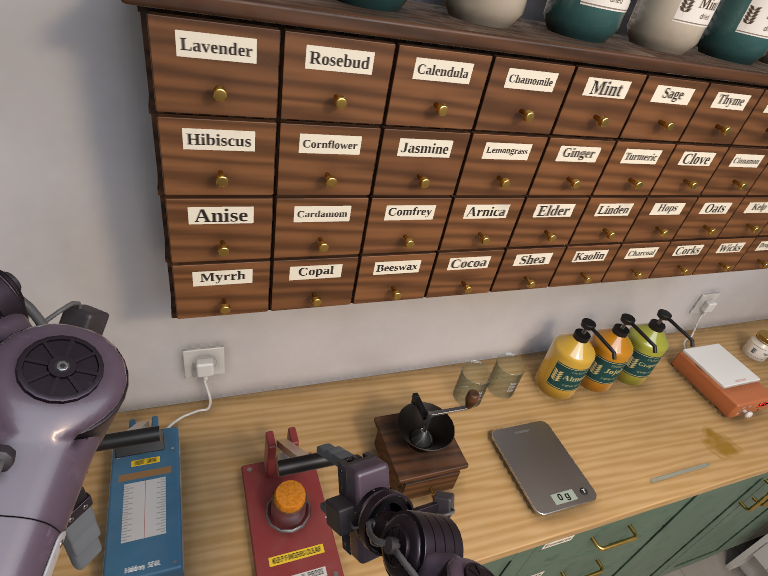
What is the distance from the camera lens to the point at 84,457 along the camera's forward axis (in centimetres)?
25.8

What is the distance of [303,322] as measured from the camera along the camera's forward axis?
1094 millimetres

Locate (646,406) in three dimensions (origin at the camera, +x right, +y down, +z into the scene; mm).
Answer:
(744, 336, 1384)

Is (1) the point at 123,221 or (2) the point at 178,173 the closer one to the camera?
(2) the point at 178,173

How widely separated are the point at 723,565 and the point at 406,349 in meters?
1.80

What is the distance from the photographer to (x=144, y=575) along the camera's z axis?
0.79 m

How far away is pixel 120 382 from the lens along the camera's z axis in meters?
0.28

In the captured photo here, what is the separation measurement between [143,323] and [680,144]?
105.2 cm

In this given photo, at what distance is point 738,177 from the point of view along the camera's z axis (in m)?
0.98

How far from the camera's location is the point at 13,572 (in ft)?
0.71

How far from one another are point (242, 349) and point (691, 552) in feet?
5.77

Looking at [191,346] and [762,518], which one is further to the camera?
[762,518]

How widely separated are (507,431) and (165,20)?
3.536 ft

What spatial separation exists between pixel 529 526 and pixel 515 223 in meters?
0.65

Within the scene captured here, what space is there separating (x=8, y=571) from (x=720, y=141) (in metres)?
1.11

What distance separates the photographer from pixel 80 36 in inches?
25.33

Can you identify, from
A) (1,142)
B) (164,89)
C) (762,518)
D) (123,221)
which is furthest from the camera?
(762,518)

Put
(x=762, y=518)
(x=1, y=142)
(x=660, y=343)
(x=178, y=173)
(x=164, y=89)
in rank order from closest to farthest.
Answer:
(x=164, y=89) → (x=178, y=173) → (x=1, y=142) → (x=660, y=343) → (x=762, y=518)

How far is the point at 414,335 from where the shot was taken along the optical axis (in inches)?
49.22

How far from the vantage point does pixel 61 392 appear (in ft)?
0.83

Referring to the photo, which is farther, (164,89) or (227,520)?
(227,520)

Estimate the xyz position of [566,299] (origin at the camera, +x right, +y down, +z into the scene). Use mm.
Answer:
(513, 32, 1373)

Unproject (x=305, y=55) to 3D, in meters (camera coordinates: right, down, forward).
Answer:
(-0.091, -0.271, 0.569)
